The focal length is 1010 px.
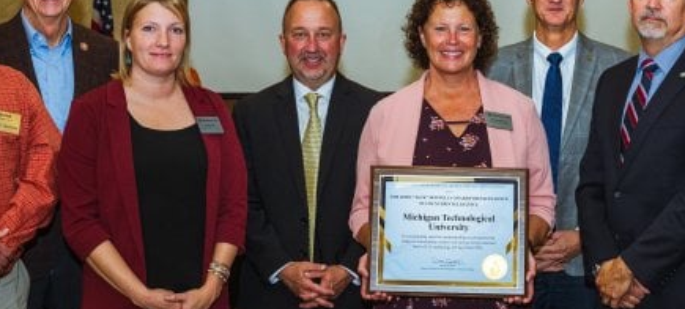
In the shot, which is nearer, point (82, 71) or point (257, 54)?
point (82, 71)

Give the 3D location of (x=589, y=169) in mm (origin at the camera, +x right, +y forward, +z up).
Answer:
(780, 3147, -48)

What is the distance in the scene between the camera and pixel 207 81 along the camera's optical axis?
7821mm

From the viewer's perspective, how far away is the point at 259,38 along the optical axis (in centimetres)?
775

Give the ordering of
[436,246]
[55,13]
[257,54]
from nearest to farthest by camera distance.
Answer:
[436,246], [55,13], [257,54]

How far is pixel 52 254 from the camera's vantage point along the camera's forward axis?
344cm

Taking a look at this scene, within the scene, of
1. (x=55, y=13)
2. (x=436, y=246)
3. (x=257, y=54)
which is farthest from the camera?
(x=257, y=54)

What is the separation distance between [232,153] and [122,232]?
1.30ft

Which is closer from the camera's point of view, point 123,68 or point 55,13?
point 123,68

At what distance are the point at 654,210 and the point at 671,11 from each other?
605 mm

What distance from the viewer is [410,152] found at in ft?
9.71

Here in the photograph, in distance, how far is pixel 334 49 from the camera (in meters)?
3.31

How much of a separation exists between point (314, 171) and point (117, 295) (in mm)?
746

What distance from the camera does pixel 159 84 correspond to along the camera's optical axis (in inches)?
118

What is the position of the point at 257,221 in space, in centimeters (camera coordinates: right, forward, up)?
(-27, 324, -21)

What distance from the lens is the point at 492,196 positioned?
2.79 metres

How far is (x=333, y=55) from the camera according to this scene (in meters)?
3.30

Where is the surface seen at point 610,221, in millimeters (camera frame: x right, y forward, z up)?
(815, 3039, -204)

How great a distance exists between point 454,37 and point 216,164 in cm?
79

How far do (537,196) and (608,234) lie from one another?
0.25 meters

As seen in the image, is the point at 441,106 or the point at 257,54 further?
the point at 257,54

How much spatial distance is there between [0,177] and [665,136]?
1924mm

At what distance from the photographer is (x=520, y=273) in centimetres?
278
